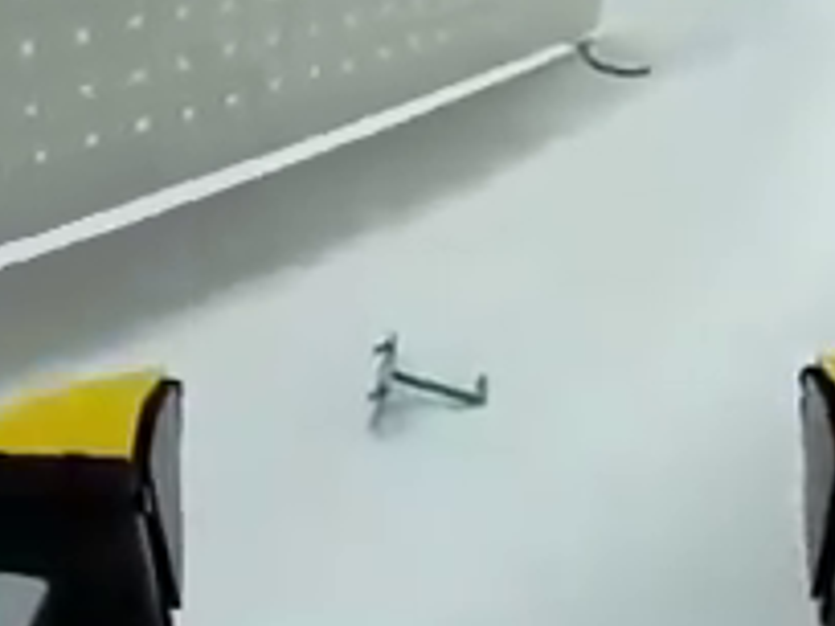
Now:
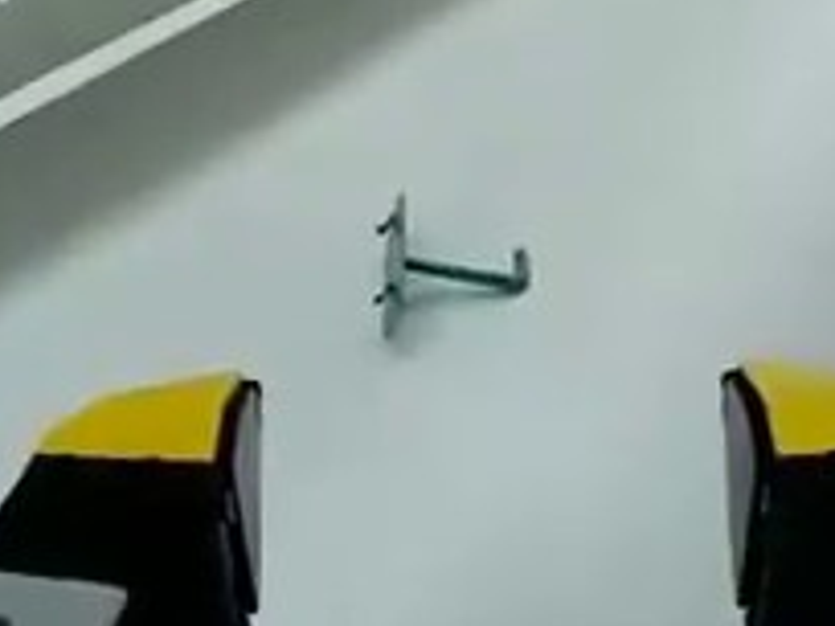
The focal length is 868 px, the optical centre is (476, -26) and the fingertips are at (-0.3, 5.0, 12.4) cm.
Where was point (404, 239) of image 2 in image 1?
[395, 358]
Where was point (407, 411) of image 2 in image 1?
[386, 494]
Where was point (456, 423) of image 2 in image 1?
[424, 493]
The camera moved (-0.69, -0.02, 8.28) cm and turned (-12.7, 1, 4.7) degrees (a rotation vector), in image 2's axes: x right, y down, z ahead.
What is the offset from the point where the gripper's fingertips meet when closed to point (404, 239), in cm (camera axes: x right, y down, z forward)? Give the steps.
In image 1: (395, 358)
Lens distortion: too large to triangulate
Depth by eye ≈ 23.4 cm
Right of the camera ≈ -2.0 cm
Down from the camera ≈ 7.4 cm
From the fingertips = (right, down, depth) - fingertips = (-2.0, 7.4, 23.4) - (-0.3, 5.0, 12.4) = (-1.7, 2.4, 11.0) cm
Would the fingertips close on that exact spot? no
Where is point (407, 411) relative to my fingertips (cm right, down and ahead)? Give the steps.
In image 1: (386, 494)
Lens distortion: too large to triangulate
Depth by eye ≈ 20.4 cm
Right of the camera ≈ -1.8 cm
Down from the camera ≈ 11.3 cm
From the fingertips = (right, down, depth) - fingertips = (-1.8, 11.3, 20.4) - (-0.3, 5.0, 12.4) = (-1.5, 6.3, 8.0) cm
Would the fingertips close on that exact spot? no
